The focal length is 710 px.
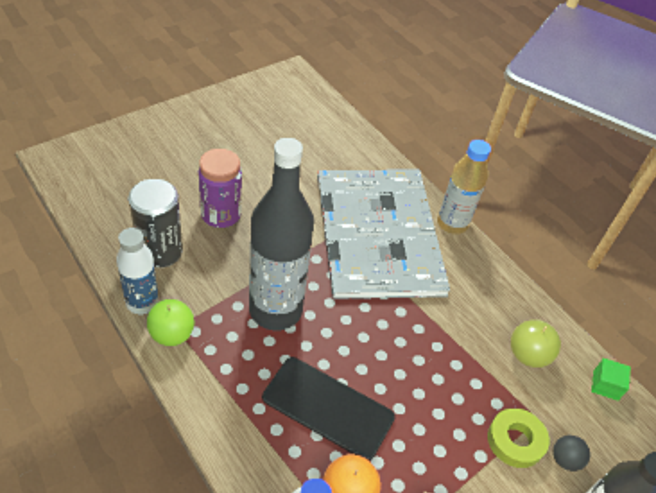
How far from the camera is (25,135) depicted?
210.6 cm

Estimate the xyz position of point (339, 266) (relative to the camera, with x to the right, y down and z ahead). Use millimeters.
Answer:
(16, 29, 1034)

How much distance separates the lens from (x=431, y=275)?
1.04 meters

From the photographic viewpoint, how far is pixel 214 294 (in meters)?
1.00

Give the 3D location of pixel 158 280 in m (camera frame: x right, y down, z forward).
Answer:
(-0.243, 0.049, 1.003)

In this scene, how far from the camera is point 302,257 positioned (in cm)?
86.4

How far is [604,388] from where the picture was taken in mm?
945

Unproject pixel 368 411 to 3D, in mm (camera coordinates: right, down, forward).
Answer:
(50, 209, 896)

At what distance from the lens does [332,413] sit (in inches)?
35.01

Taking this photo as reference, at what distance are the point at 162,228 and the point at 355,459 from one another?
1.306ft

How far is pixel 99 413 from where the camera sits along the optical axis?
5.125ft

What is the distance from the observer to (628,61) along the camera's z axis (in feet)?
6.00

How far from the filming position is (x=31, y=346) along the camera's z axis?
1.65 meters
